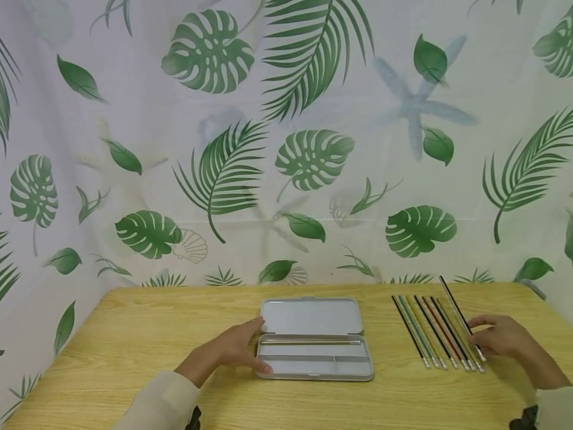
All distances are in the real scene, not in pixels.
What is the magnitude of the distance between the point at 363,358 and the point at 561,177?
55.5 cm

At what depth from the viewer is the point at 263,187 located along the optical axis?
62.5 cm

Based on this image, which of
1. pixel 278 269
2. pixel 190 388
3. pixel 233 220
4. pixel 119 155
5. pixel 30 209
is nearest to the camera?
pixel 190 388

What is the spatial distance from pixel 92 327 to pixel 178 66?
0.613 meters

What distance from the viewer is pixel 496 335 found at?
20.10 inches

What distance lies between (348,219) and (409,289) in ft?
0.801

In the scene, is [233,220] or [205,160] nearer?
[205,160]

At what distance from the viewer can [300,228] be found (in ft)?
2.204

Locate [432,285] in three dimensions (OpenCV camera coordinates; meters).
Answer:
(0.336, 0.182, 0.739)

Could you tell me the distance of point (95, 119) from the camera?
540 millimetres

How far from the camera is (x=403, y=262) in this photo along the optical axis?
720 mm

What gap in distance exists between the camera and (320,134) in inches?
22.49

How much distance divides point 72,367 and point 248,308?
0.353 metres

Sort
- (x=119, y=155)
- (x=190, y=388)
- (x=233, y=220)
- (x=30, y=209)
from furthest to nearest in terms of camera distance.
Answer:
(x=233, y=220)
(x=119, y=155)
(x=30, y=209)
(x=190, y=388)

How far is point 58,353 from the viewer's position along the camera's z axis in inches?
22.88

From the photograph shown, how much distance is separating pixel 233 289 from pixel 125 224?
0.304 m

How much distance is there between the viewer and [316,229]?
2.217 ft

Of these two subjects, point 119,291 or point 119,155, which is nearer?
point 119,155

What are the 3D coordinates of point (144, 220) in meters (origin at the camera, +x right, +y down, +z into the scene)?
(-0.311, 0.012, 0.657)

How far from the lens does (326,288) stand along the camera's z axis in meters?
0.740

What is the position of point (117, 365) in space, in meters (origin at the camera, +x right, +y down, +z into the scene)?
(-0.315, 0.311, 0.557)

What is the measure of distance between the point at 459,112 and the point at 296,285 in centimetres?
51.8

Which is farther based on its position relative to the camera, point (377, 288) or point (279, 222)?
point (377, 288)
